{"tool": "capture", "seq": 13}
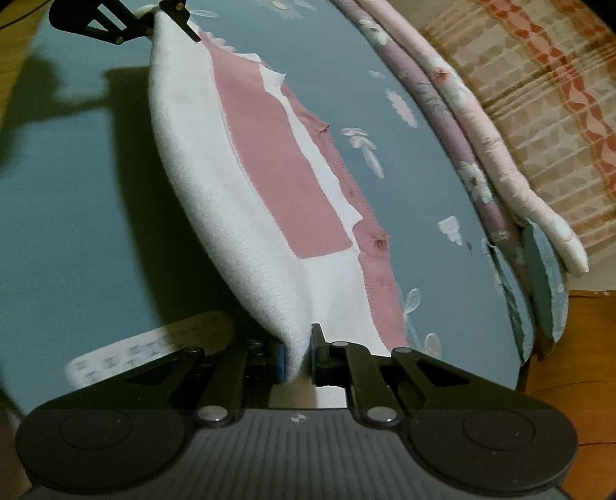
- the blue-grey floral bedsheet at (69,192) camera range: 161mm.
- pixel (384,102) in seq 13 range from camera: 640mm.
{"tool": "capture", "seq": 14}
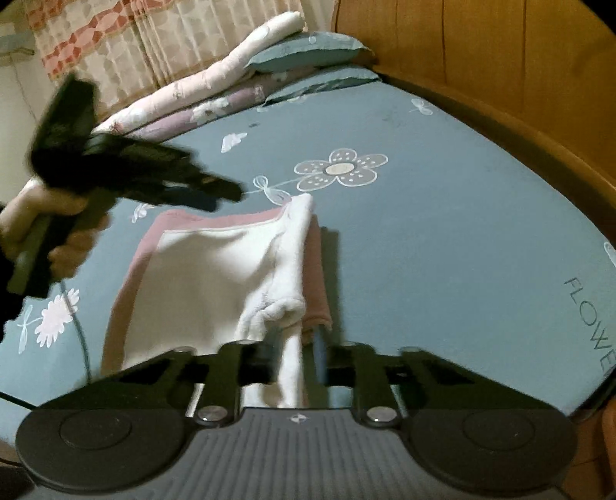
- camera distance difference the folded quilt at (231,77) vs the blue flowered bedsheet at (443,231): 583mm.
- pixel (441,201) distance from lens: 346mm.
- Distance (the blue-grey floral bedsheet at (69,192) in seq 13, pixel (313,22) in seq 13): 844mm.
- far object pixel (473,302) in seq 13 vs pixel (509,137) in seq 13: Pixel (509,137) in seq 13.
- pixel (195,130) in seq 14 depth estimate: 959mm.
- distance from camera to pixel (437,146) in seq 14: 452mm.
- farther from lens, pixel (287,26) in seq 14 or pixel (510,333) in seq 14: Pixel (287,26) in seq 14.
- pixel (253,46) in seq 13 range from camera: 386mm.
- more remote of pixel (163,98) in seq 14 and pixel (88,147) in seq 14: Pixel (163,98) in seq 14.
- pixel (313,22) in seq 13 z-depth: 627mm.
